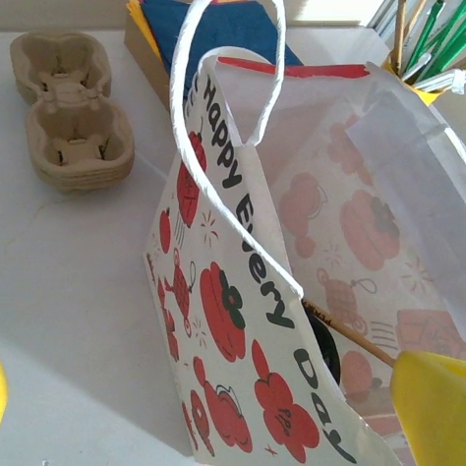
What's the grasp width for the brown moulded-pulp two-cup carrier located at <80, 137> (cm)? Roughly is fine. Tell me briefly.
9 cm wide.
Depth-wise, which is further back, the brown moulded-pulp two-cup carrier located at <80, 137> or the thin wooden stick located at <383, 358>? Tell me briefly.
the brown moulded-pulp two-cup carrier
